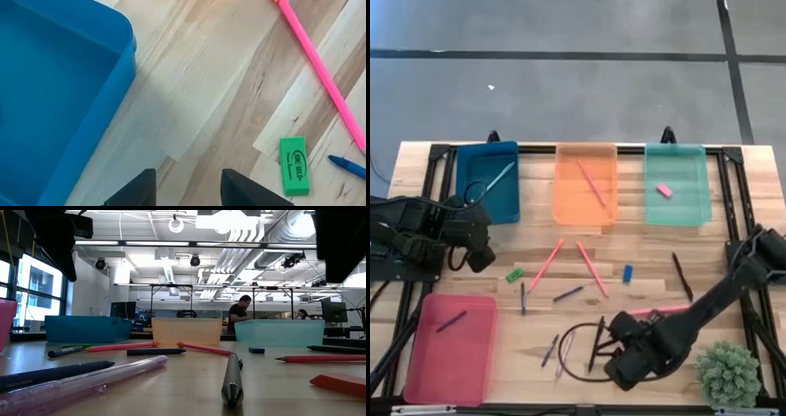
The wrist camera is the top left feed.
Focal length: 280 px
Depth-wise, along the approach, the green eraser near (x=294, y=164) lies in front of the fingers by 116mm.
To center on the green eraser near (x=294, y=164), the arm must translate right.
